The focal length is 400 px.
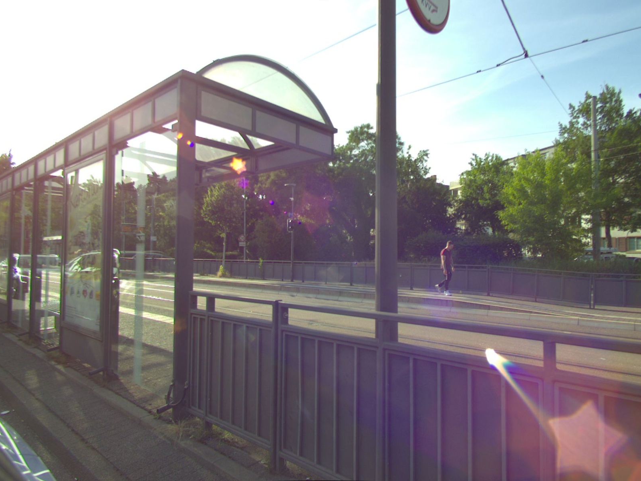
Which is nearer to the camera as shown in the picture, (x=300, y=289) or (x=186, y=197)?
(x=186, y=197)

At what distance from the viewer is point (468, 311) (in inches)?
413

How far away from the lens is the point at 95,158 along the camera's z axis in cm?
416

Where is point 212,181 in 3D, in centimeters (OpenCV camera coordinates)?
(-159, -84, 586)

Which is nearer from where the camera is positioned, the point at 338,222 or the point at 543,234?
the point at 543,234

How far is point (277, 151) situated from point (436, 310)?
773 centimetres

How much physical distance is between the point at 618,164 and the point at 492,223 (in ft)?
46.8

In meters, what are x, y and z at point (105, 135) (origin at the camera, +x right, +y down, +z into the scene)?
(-2.16, -1.03, 4.05)

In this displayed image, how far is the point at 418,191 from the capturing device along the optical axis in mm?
33239

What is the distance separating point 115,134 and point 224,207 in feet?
57.7

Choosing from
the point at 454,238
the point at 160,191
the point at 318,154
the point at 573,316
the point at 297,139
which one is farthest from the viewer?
the point at 454,238

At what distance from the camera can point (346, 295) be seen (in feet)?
43.9

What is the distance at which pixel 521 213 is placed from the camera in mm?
23184

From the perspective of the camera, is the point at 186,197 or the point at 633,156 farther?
the point at 633,156

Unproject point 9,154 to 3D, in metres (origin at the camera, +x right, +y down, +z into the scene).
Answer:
(-11.41, -3.05, 14.81)

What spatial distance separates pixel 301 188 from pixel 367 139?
26.5 m

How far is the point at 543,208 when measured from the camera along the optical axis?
23.0 meters

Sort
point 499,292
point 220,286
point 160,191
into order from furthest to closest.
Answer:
1. point 220,286
2. point 499,292
3. point 160,191

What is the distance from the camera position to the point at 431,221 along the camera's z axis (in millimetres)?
31152

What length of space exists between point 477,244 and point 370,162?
23.8 meters

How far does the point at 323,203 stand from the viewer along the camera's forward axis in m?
31.4

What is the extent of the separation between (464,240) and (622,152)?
20.1 meters

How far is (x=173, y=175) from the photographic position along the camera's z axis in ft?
9.83
